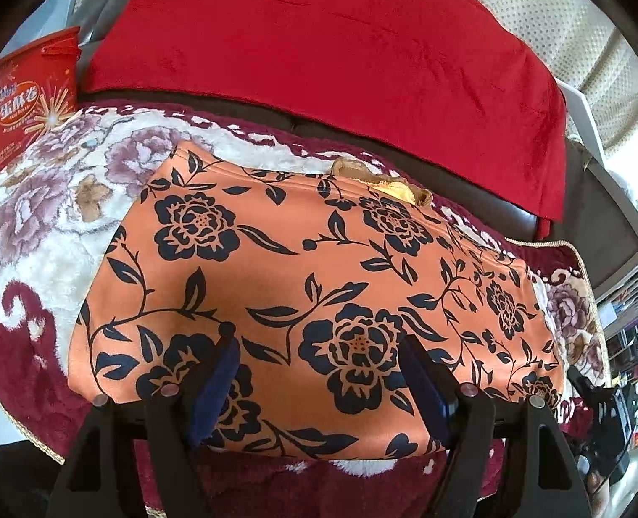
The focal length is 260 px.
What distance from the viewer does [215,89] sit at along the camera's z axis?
36.7 cm

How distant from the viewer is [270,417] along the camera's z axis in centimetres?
12.1

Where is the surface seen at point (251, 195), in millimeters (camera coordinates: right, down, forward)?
(-60, -57, 221)

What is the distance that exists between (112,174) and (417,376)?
12.12 inches

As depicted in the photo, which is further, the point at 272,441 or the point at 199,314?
the point at 199,314

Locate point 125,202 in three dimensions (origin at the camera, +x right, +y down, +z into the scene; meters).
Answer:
(-0.184, -0.056, 0.193)

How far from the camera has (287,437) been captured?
116 mm

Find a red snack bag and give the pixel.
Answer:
[20,108]

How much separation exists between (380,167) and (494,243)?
27.6cm

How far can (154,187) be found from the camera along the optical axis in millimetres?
191

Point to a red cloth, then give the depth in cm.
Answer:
(339, 66), 37.1 cm

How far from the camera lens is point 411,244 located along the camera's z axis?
0.228 m

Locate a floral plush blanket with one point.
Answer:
(45, 217)

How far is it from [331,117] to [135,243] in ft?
1.245

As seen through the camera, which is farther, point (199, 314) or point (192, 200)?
point (192, 200)

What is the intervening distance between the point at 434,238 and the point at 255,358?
20.6 centimetres

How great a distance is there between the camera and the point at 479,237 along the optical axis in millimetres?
391

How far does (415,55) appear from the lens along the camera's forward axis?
0.360 m

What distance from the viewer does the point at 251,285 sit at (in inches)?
6.70

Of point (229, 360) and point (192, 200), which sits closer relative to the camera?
point (229, 360)
